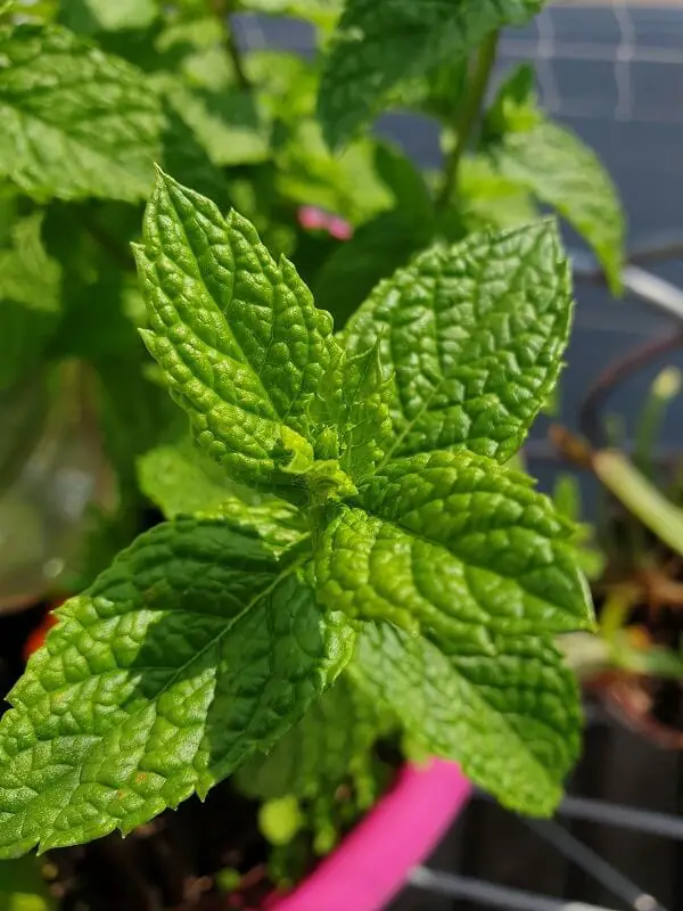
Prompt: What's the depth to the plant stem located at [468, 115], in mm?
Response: About 249 millimetres.

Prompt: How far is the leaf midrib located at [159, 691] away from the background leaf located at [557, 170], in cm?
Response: About 11.7 centimetres.

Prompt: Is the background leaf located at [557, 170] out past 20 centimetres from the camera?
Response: Yep.

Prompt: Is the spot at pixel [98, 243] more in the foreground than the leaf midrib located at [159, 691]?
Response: Nope.

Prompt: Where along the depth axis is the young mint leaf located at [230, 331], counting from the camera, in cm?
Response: About 18.8 centimetres.

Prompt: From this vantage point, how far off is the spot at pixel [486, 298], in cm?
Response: About 20.2 centimetres.

